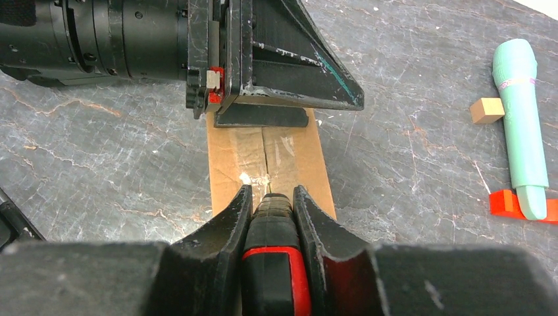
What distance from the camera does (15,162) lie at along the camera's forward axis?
1.226 feet

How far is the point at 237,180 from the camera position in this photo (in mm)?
232

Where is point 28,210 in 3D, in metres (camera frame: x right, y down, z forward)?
(-0.310, 0.064, 0.351)

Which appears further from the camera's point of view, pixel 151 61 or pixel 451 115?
pixel 451 115

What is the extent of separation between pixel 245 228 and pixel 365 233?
10.43 inches

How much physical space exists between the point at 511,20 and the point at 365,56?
0.24m

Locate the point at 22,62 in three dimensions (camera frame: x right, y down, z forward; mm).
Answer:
(-136, -51, 150)

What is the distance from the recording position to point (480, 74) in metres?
0.40

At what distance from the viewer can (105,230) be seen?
1.115 feet

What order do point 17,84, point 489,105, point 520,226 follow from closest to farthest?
point 520,226 → point 489,105 → point 17,84

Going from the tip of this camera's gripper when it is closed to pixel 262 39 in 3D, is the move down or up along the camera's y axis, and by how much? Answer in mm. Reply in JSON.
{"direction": "up", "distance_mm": 78}

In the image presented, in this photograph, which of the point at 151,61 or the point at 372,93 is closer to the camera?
the point at 151,61

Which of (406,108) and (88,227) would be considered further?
(406,108)

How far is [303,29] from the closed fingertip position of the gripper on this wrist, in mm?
90

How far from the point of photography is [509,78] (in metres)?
0.36

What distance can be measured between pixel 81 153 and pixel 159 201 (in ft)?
0.43

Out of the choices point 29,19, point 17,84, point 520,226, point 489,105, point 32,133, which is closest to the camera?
point 29,19

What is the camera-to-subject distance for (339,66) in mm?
165

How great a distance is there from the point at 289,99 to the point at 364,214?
238 mm

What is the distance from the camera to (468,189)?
0.35 metres

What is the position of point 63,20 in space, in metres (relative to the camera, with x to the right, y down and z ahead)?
(-0.106, -0.068, 0.139)

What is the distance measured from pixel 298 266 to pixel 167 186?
12.30 inches

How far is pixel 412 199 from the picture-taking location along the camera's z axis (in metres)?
0.34

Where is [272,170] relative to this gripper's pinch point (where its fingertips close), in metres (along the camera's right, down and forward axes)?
(-0.003, -0.007, 0.086)

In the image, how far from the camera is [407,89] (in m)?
0.40

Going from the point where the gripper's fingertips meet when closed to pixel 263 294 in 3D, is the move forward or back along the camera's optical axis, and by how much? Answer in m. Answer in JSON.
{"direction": "back", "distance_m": 0.076}

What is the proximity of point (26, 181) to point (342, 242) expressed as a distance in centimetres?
44.7
